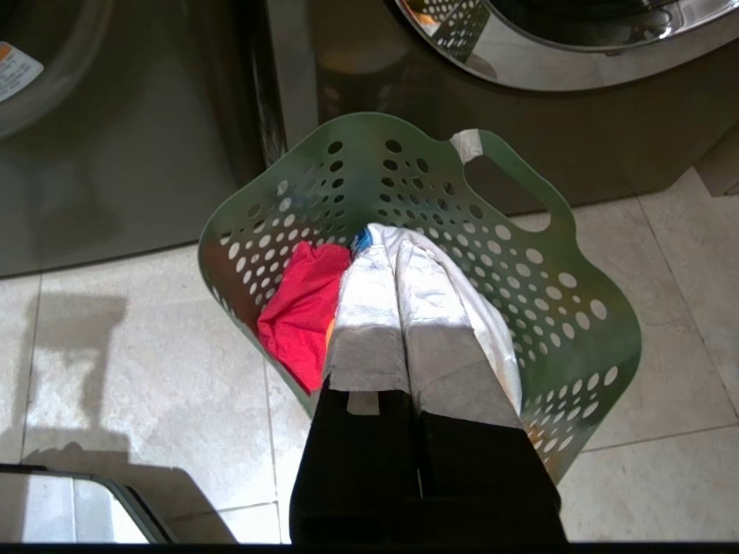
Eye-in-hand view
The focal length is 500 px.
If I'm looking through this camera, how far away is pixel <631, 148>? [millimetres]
709 millimetres.
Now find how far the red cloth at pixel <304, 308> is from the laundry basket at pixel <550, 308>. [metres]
0.29 metres.
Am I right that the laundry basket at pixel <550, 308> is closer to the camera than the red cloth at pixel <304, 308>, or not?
Yes.
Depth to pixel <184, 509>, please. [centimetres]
62 centimetres.
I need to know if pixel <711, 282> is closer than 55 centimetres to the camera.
No.
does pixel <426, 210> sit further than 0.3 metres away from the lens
Yes.
